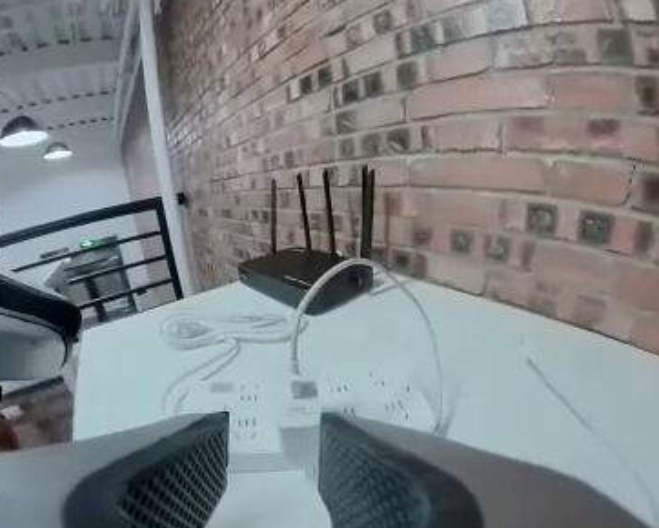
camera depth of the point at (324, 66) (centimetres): 57.7
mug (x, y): Not in the image.
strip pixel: (385, 403)
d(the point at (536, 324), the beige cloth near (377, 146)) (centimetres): Not found.
